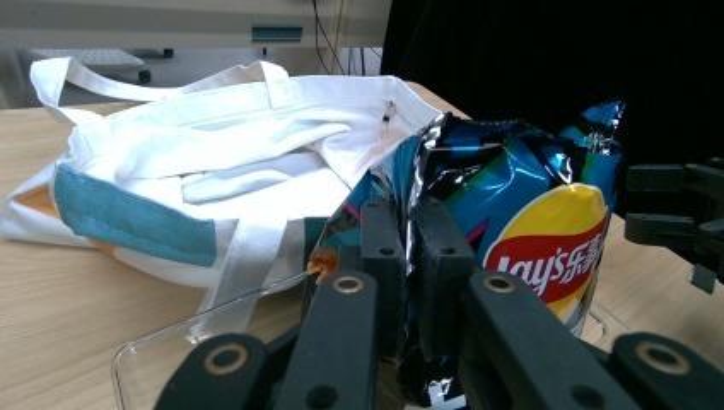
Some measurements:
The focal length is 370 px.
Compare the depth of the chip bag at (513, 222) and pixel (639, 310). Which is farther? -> Pixel (639, 310).
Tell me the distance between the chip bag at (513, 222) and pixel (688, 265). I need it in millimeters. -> 455 mm.
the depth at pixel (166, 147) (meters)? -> 0.336 m.
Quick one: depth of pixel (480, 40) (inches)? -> 56.3 in.
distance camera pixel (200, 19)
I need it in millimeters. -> 1286 mm.
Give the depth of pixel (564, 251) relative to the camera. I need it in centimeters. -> 12.5 cm.
